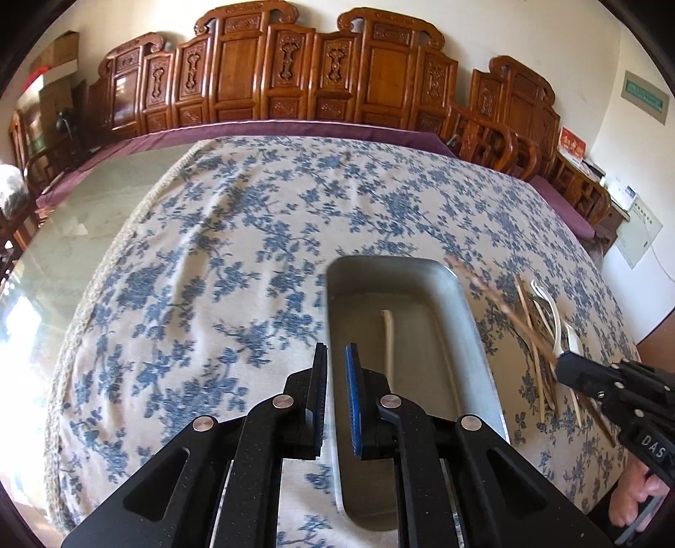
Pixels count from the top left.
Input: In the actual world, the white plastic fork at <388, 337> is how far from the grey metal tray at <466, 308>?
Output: Around 3.0 inches
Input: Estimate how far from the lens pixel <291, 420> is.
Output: Around 3.0 inches
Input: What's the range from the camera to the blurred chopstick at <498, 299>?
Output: Around 11.2 inches
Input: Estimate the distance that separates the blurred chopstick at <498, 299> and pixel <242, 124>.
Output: Around 46.0 inches
